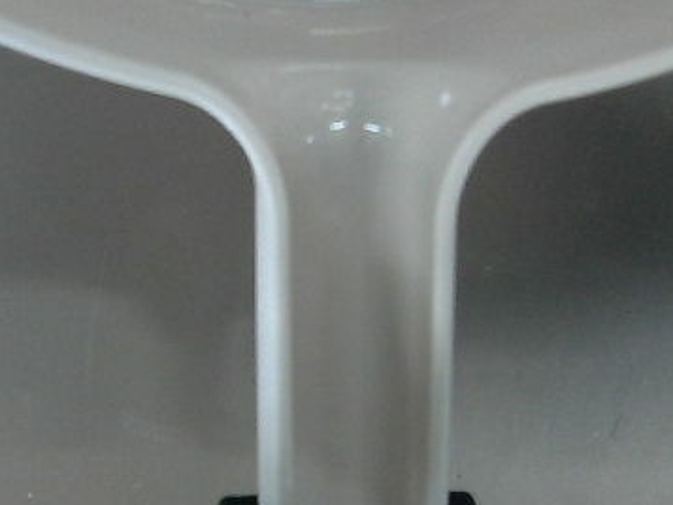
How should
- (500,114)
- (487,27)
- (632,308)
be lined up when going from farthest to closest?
1. (632,308)
2. (487,27)
3. (500,114)

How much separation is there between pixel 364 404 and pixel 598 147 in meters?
0.096

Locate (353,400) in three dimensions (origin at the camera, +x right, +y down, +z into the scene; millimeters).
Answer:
(3, 25, 150)

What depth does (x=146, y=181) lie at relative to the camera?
20.0 centimetres

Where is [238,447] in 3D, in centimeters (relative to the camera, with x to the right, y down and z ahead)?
(-2.5, 5.1, 22.5)

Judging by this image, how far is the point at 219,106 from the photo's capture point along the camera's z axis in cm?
14.4

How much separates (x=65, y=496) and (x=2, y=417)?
2.7cm

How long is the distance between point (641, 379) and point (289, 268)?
12.6 centimetres

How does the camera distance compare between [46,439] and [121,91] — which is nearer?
[121,91]

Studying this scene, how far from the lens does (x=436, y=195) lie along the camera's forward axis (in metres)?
0.148

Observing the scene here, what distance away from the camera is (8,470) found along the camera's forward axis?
0.219 m

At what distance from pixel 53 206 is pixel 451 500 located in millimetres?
111

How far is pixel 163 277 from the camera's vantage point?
8.19 inches

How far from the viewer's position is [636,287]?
22.3 centimetres

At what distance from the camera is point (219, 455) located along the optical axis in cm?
22.5

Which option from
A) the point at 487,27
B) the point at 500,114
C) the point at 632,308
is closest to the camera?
the point at 500,114

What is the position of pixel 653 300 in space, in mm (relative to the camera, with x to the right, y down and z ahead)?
(79, 12, 225)

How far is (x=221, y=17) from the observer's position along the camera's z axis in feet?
0.596

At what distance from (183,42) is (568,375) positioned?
0.131m

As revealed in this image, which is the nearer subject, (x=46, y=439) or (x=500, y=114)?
(x=500, y=114)

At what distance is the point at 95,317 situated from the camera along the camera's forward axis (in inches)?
8.23

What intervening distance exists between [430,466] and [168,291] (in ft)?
0.291
